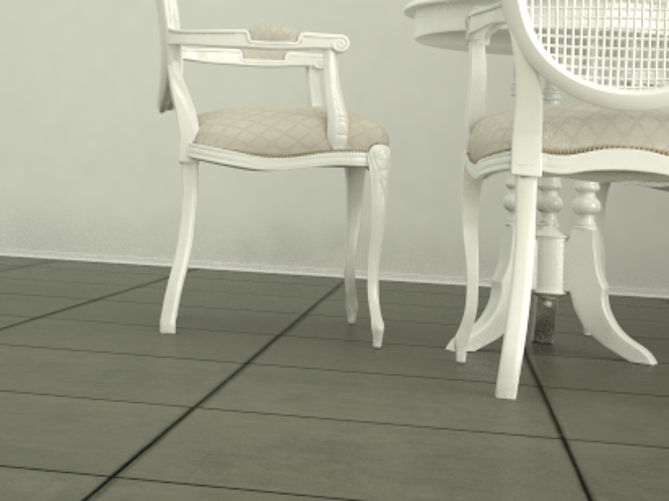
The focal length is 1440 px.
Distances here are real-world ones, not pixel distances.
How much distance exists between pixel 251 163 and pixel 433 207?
257 centimetres

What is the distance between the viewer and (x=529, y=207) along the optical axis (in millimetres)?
2776

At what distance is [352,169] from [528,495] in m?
2.12

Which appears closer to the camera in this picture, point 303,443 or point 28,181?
point 303,443

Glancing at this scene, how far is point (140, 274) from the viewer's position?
5.45m

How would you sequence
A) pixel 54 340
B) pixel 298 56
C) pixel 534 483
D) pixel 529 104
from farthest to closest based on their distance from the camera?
1. pixel 298 56
2. pixel 54 340
3. pixel 529 104
4. pixel 534 483

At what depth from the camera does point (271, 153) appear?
343 cm

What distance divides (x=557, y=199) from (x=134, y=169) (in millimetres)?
2743

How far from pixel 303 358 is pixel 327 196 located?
2.84m

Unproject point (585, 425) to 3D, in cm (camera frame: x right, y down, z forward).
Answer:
(41, 28, 251)

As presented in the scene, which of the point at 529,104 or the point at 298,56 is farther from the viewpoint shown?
the point at 298,56

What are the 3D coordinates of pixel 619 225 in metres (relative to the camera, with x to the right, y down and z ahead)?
(1.11, -0.11, 5.88)

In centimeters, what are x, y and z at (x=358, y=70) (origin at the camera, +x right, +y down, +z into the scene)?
(10, -74, 593)

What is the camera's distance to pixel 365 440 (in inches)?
87.2

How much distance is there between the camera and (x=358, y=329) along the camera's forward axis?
12.7ft

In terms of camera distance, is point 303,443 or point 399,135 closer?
point 303,443

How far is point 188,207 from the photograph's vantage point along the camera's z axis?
11.5ft

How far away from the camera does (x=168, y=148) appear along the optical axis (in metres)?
6.00

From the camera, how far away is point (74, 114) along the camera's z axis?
19.8ft

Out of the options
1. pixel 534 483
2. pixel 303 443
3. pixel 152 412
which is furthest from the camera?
pixel 152 412

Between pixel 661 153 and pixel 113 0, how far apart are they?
3.70 meters

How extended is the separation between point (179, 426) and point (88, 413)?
0.53 feet

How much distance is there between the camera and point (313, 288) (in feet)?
17.2
